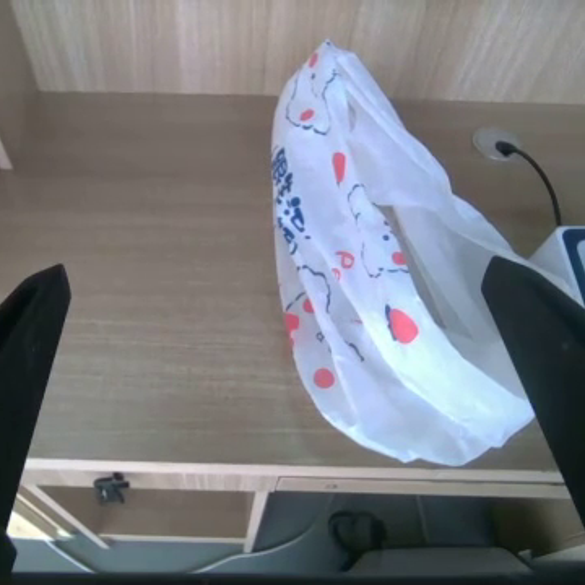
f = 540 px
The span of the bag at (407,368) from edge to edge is 210 millimetres.
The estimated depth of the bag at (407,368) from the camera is 393 millimetres.
